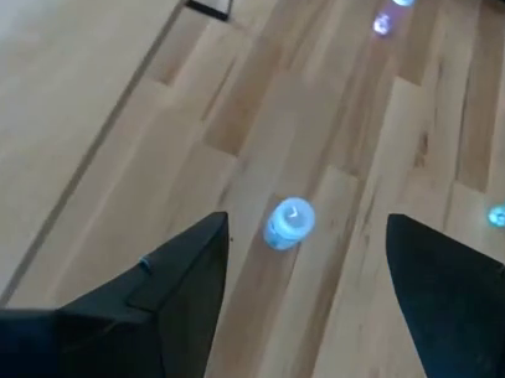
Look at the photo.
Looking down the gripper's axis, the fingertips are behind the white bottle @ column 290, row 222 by 7.4in.
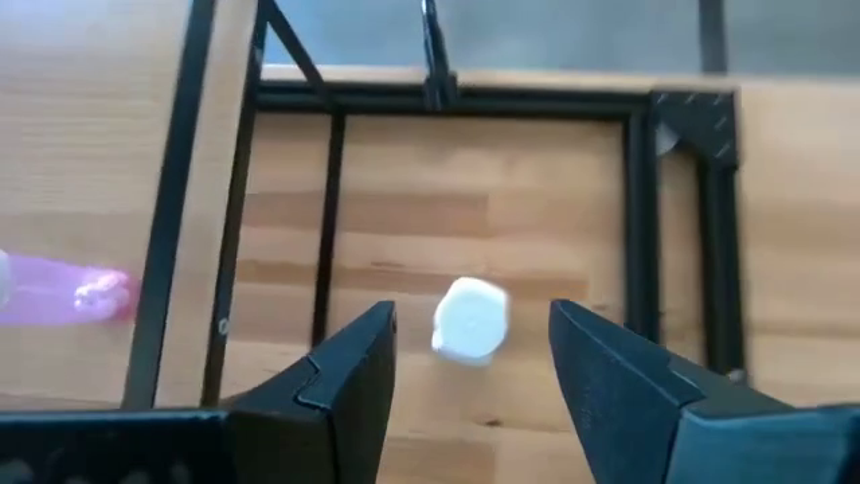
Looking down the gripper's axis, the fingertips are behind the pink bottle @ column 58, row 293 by 2.9in.
